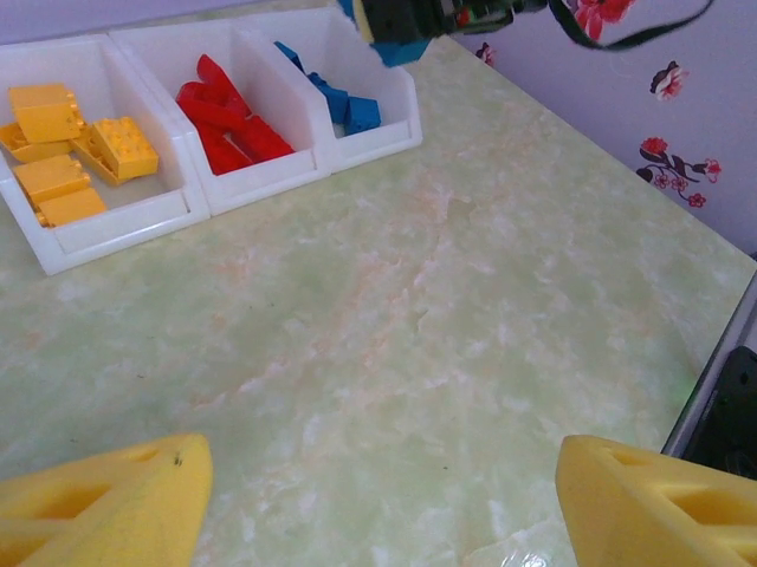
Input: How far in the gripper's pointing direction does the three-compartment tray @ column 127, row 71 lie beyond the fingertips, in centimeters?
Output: Around 33.7 centimeters.
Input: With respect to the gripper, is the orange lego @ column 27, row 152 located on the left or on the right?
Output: Left.
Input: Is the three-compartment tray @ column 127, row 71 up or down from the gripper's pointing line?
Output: Up.
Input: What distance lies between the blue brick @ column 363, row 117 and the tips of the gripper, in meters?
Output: Around 0.445 meters.
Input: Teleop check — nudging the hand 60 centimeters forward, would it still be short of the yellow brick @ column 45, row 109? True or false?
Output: False.
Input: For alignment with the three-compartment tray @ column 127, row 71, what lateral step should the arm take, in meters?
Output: Left by 0.212 meters.
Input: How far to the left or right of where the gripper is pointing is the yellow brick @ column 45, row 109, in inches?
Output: Left by 10.6 inches.
